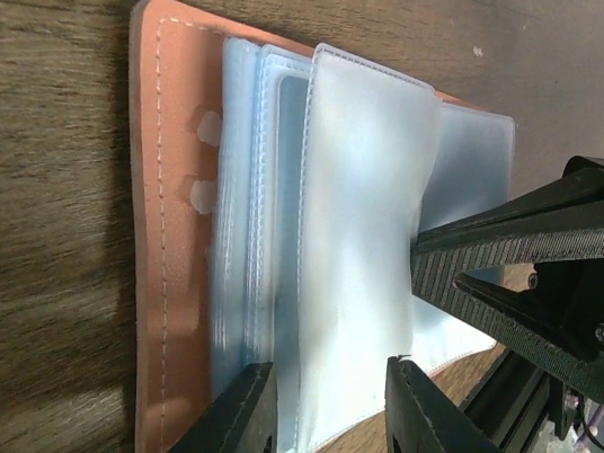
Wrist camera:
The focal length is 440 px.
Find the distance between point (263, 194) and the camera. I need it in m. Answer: 0.091 m
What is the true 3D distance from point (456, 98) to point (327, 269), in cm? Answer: 9.3 cm
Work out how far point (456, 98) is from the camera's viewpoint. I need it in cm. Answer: 15.9 cm
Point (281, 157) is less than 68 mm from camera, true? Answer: nope
